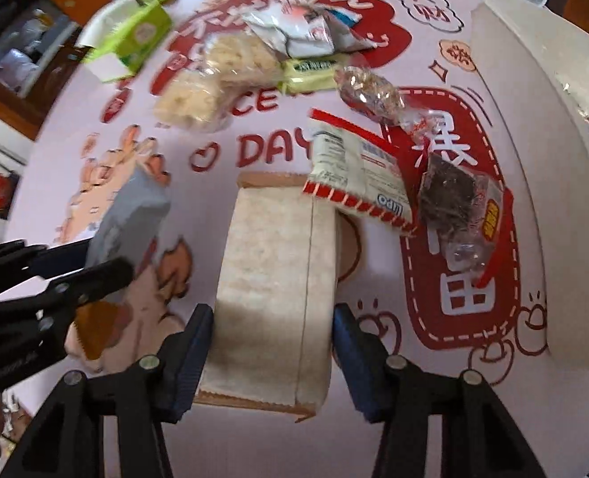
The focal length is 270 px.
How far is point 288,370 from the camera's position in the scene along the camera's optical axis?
0.331 ft

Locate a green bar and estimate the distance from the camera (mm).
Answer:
[310, 67], 205 mm

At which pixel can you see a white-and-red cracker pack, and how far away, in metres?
[360,172], 0.140 metres

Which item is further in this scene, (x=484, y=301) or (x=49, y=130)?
(x=49, y=130)

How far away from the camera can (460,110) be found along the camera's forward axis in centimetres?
18.4

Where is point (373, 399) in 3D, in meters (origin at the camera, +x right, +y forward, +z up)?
(0.024, 0.067, -0.046)

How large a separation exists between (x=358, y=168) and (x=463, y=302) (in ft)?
0.357

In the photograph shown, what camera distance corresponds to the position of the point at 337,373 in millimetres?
154

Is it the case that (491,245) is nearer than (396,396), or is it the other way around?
(396,396)

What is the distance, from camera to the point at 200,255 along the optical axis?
0.194 meters

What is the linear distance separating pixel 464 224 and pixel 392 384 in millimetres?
119

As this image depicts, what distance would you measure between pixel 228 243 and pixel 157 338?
11.7cm

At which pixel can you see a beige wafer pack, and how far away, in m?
[278, 279], 0.120 m

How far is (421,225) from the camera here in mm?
168

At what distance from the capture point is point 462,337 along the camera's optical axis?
0.142 meters

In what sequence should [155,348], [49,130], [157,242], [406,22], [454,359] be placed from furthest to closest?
[49,130]
[406,22]
[157,242]
[155,348]
[454,359]

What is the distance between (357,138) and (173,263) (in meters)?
0.161

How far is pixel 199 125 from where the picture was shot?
22.4 cm

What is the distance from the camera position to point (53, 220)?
25.6 centimetres

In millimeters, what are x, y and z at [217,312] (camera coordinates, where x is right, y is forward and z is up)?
(-34, 115, -33)

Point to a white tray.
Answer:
[538, 119]
